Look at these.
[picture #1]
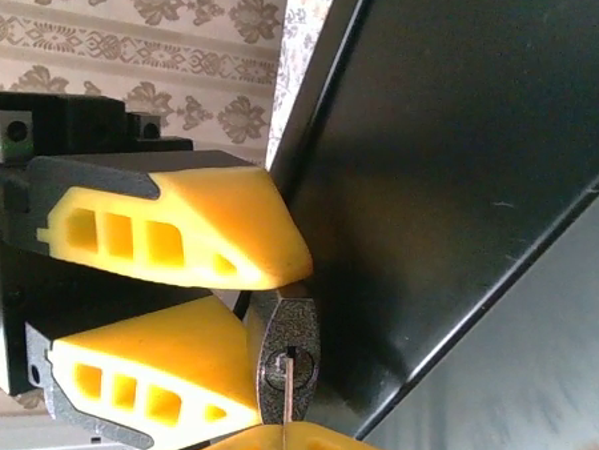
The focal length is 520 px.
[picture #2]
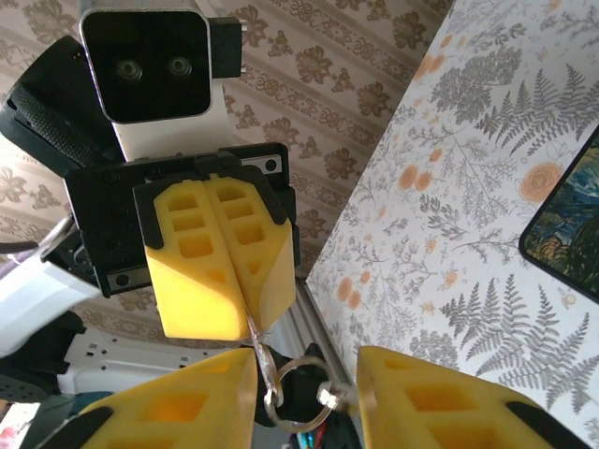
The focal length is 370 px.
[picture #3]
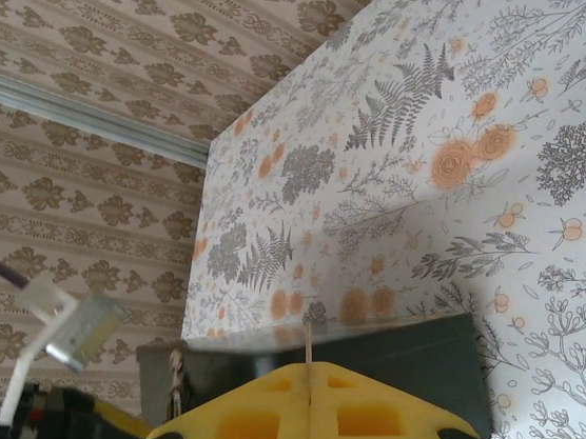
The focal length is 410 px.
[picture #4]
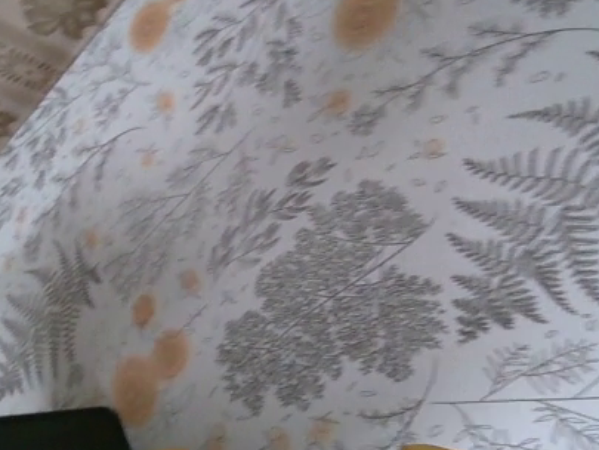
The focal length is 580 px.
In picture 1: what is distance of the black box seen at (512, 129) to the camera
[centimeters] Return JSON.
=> {"result_cm": 8.2}
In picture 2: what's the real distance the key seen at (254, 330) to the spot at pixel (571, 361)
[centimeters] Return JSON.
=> {"result_cm": 27.8}
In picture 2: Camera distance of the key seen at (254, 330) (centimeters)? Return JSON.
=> {"result_cm": 10.7}
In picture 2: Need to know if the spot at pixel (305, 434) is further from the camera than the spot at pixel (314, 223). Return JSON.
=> {"result": false}
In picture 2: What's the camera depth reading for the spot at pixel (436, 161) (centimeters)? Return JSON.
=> {"result_cm": 50.0}
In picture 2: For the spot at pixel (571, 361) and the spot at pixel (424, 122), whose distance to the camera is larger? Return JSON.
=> {"result": "spot at pixel (424, 122)"}
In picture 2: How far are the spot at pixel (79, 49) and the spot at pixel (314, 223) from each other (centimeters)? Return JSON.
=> {"result_cm": 61.1}
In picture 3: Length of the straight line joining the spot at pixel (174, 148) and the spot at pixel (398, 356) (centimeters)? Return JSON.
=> {"result_cm": 83.7}
